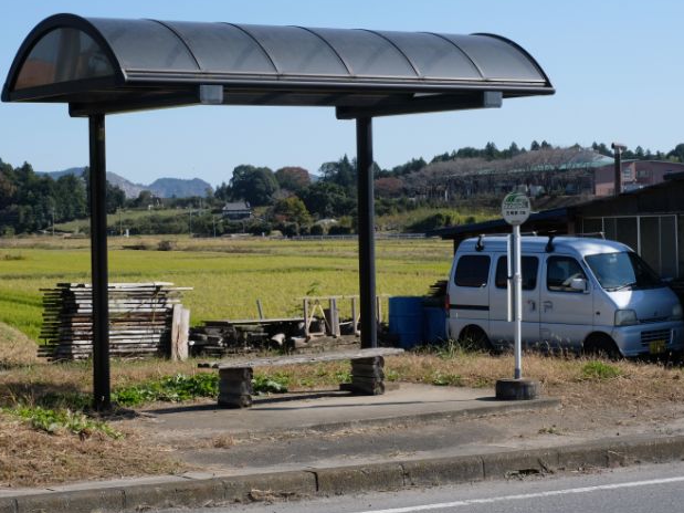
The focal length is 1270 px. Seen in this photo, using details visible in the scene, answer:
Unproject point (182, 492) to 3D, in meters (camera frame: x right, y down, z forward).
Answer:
(-1.10, 1.64, 8.79)

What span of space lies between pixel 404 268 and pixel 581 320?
42944 millimetres

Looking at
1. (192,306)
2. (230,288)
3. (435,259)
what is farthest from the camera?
(435,259)

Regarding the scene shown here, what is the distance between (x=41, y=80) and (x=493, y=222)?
1739 centimetres

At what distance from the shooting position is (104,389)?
12.1 metres

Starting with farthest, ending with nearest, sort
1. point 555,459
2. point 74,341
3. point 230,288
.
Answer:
point 230,288
point 74,341
point 555,459

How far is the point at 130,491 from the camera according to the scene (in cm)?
862

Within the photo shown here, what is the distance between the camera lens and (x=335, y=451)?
34.2 ft

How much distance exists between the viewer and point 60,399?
1238 cm

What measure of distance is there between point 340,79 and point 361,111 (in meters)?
2.33

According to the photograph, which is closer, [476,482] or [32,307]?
[476,482]

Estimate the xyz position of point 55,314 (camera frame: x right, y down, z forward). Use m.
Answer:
(-6.07, 1.23, 26.71)

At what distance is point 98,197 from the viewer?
12.5m

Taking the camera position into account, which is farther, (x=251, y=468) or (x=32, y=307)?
(x=32, y=307)

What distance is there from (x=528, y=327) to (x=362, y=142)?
6.83 m

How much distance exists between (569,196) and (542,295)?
13125 mm

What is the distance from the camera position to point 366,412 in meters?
12.2

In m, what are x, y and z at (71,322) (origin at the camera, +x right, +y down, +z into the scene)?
(-5.54, 1.35, 25.80)

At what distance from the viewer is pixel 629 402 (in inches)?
530

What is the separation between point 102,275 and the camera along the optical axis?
12.3 meters

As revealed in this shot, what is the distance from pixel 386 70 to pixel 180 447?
4.36m

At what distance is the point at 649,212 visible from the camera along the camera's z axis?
81.9 feet
